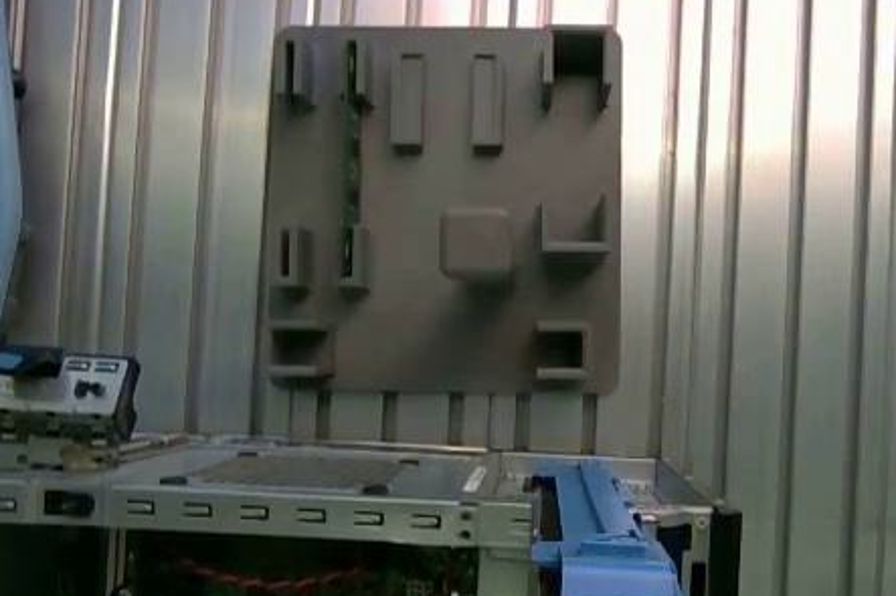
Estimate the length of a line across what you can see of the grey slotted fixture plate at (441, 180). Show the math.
Actual span ≈ 21.4 cm
Edges: (440, 29), (440, 390)
Span in the image = 390 − 29 = 361 px
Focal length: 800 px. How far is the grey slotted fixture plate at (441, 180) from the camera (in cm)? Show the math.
Depth = focal length × actual span / span in the image = 800 × 21.4 / 361 = 47.4 cm
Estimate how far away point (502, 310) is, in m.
0.471
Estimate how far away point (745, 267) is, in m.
0.483
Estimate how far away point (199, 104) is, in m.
0.478
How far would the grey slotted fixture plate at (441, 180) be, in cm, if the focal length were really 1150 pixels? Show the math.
Depth = focal length × actual span / span in the image = 1150 × 21.4 / 361 = 68.2 cm
